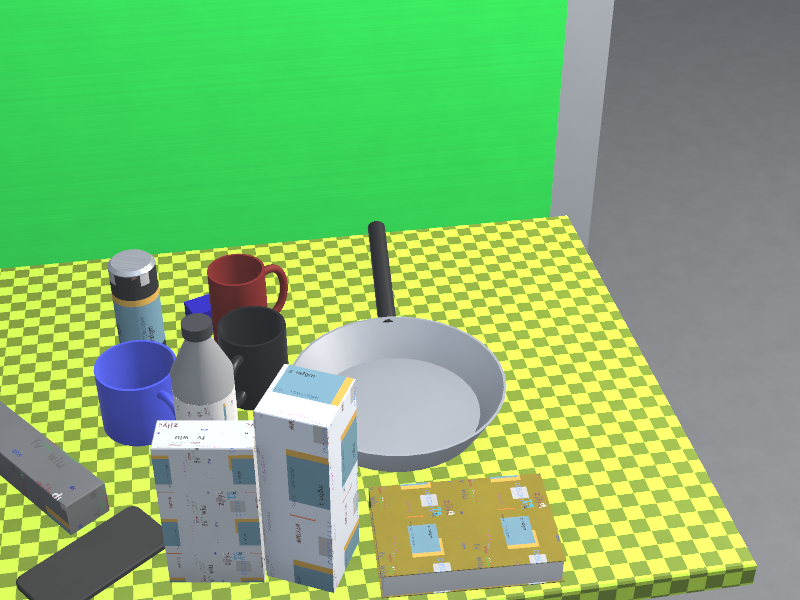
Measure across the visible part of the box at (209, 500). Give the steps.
Physical size ≈ 9.3 cm
Endpoints: (158, 505), (259, 497)
Size in pixels = sqrt((259 - 158)^2 + (505 - 497)^2) = 101 px
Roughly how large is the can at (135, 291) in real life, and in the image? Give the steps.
Physical size ≈ 10.4 cm
Endpoints: (129, 250), (142, 339)
Size in pixels = sqrt((142 - 129)^2 + (339 - 250)^2) = 90 px
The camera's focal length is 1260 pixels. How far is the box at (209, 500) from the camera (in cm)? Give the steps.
Distance = focal length * physical size / size in pixels = 1260 * 9.3 / 101 = 116.0 cm
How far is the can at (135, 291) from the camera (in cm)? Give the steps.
Distance = focal length * physical size / size in pixels = 1260 * 10.4 / 90 = 145.6 cm
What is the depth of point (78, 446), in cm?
136.6
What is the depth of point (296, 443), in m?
1.101
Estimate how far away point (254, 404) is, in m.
1.410
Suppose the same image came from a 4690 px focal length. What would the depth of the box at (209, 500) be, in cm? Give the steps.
Distance = focal length * physical size / size in pixels = 4690 * 9.3 / 101 = 431.9 cm
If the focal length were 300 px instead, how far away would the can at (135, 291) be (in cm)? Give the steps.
Distance = focal length * physical size / size in pixels = 300 * 10.4 / 90 = 34.7 cm
